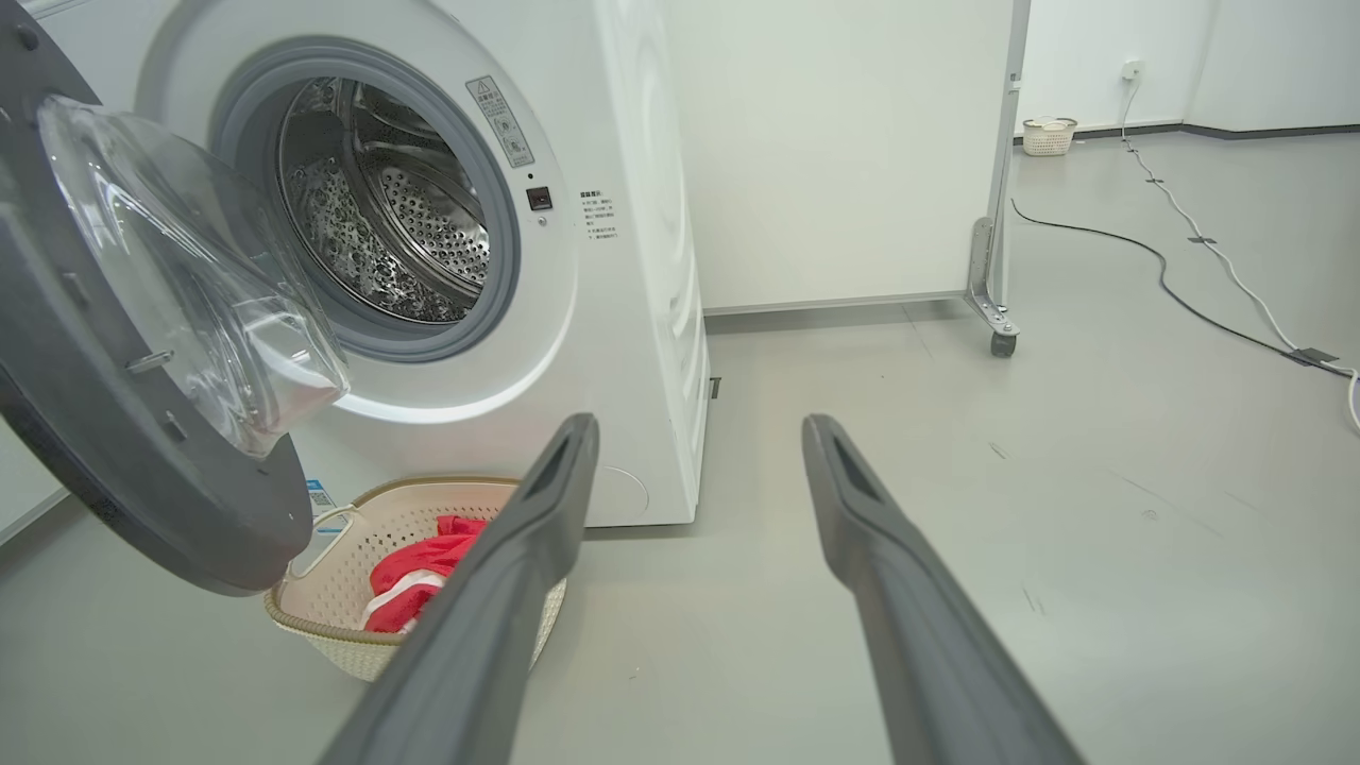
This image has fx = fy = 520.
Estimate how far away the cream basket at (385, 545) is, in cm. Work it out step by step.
Physical span ≈ 20.8 cm
Edges: (313, 644), (434, 479)
Span in pixels = √((434 - 313)² + (644 - 479)²) = 205 px
Depth = focal length · physical span / span in pixels = 520 · 20.8 / 205 = 52.8 cm
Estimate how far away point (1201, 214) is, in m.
1.384
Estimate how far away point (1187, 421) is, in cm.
71.1
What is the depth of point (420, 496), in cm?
63.3
